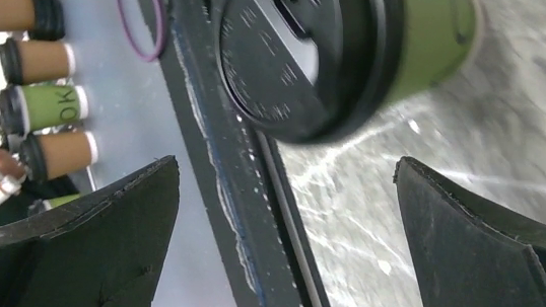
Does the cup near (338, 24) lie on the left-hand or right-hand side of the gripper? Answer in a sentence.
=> Relative to my fingers, the cup near (338, 24) is on my right.
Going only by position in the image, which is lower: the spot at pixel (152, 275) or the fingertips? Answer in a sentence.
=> The spot at pixel (152, 275) is lower in the image.
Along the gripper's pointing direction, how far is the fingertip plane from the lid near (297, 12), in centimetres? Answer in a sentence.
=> The fingertips would draw level with the lid near (297, 12) after a forward move of 3.0 cm.
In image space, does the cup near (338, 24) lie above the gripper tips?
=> Yes.
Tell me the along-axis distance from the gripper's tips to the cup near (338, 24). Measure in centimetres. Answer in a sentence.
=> Along the gripper's pointing direction, the cup near (338, 24) lies ahead of the fingertips by 1.6 cm.
